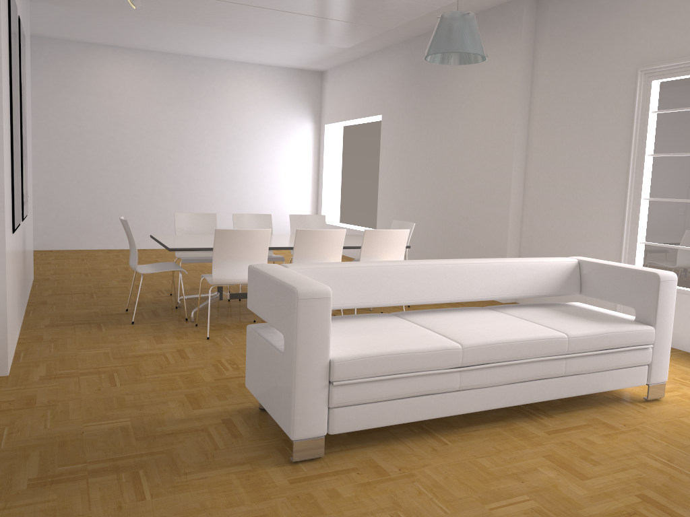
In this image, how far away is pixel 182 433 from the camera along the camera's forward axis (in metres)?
3.13

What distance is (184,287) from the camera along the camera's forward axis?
7.24 m

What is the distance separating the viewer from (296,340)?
2.75 meters

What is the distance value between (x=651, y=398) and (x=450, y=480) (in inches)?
74.1

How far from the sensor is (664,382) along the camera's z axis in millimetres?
3907

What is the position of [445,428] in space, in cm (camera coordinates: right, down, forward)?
(56, 102, 332)

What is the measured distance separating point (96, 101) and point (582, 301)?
836 cm

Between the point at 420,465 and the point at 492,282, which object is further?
the point at 492,282

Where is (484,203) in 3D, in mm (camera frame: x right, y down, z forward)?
(1718, -521, 7339)

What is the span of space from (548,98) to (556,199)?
1.13m

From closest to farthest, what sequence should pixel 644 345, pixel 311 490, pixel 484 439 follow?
pixel 311 490 < pixel 484 439 < pixel 644 345

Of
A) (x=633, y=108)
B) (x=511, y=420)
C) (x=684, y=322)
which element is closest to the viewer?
(x=511, y=420)

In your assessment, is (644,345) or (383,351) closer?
(383,351)

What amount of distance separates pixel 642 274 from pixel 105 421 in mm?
3371

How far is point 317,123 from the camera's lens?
470 inches

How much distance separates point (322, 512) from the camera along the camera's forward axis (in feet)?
7.97

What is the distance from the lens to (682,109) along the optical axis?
5234mm

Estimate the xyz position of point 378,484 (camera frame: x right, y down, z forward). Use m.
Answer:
(0.15, 1.07, 2.68)

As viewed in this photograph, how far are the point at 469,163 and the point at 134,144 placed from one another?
609 centimetres

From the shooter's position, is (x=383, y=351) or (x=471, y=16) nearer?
(x=383, y=351)

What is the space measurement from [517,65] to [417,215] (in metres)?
2.67

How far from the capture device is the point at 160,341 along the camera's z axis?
4828 mm

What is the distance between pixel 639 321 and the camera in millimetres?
3891
